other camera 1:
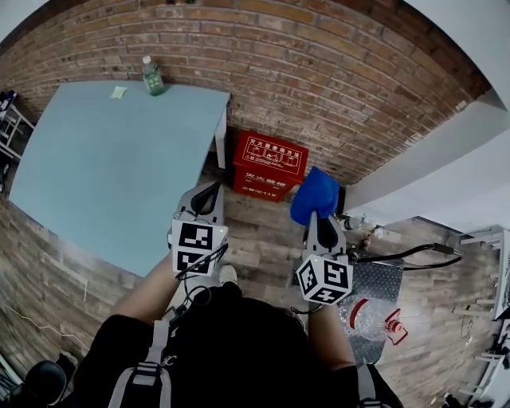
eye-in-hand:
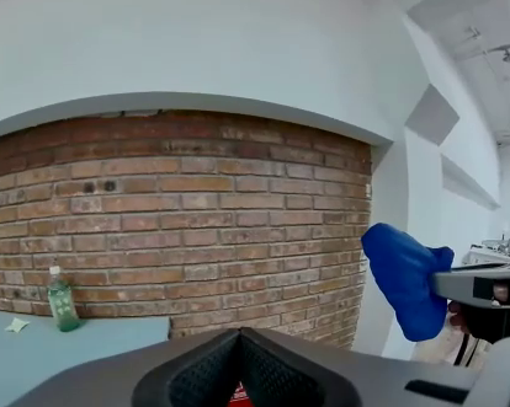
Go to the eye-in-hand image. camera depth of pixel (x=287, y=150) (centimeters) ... 70.5
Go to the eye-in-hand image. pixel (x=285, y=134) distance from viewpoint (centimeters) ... 70.5
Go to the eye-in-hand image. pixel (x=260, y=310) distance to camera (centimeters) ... 63.4
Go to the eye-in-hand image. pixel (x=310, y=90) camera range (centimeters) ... 58.2
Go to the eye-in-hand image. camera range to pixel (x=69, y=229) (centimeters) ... 43.0
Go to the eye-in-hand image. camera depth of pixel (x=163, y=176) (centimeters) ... 54.9
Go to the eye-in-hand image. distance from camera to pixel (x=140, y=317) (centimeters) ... 47.9
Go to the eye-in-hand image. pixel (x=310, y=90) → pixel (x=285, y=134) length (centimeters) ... 18.1
